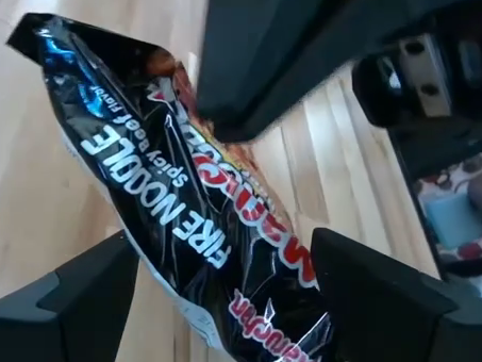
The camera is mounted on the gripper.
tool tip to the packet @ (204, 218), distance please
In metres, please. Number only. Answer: 0.019
